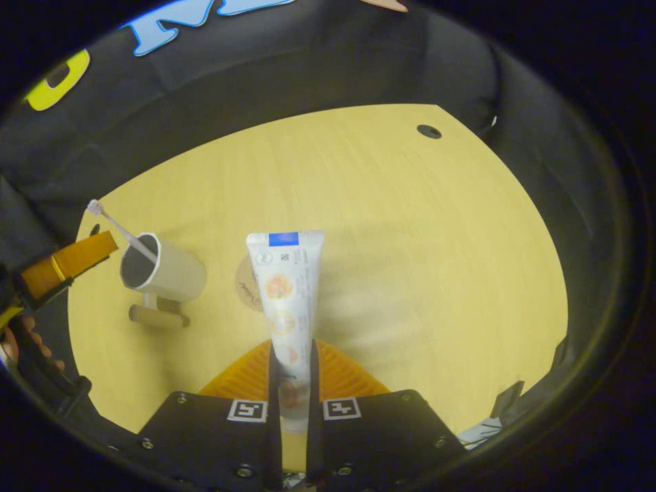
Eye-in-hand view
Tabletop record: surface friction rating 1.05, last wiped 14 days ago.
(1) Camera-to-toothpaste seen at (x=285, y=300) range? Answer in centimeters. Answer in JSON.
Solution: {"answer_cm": 10.5}
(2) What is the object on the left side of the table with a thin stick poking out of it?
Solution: It is a white mug.
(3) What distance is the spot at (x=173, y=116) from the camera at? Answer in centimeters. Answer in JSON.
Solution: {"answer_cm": 35.0}
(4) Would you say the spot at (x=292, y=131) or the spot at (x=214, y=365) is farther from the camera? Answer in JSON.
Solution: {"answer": "spot at (x=292, y=131)"}
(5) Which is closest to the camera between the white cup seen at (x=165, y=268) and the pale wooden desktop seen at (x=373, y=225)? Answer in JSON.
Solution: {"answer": "white cup"}
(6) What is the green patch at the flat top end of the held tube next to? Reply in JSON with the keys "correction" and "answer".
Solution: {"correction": "The patch is blue, not green", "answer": "It is next to white areas of the tube's flat end"}
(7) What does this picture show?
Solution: A gripper holds a white tube over a pale wooden table with a mug holding a toothbrush and a round coaster, with dark fabric around it.
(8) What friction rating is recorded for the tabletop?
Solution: A rating of 1.05
